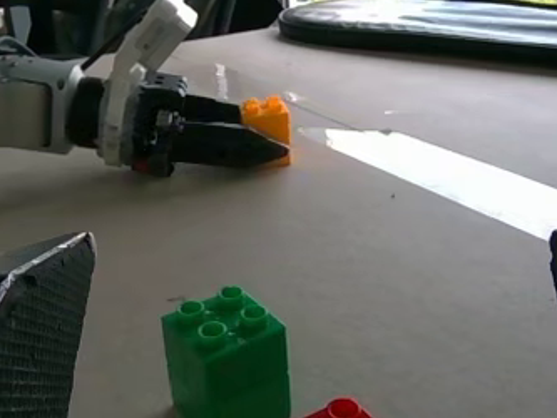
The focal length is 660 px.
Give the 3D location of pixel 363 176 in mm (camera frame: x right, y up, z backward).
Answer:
(53, 21, -418)

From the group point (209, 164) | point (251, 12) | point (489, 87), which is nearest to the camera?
point (209, 164)

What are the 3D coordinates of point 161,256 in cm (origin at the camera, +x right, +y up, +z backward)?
(-6.0, -2.4, -33.9)

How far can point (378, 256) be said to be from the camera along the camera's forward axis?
12.89 inches

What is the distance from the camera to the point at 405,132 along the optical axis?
1.599 feet

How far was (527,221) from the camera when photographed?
1.140 feet

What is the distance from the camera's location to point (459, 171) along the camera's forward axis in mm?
416

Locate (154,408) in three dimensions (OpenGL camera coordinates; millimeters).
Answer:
(-45, -72, -242)

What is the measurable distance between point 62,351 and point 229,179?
0.342 metres

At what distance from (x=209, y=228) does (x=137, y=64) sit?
0.116 meters

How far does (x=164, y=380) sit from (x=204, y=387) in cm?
4.9

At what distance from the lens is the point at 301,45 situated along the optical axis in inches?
32.04

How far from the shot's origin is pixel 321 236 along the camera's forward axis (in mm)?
349

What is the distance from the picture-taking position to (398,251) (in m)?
0.330

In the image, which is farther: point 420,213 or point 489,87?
point 489,87

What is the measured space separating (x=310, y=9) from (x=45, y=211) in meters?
0.604

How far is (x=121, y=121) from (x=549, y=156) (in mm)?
274

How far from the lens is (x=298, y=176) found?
0.425m

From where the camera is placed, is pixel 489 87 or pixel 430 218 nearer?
pixel 430 218

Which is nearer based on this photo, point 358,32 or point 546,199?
point 546,199

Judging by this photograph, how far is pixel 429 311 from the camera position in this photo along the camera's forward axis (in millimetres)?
282

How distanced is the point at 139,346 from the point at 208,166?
197 millimetres

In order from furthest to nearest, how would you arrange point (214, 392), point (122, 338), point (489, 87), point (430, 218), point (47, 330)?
point (489, 87)
point (430, 218)
point (122, 338)
point (214, 392)
point (47, 330)
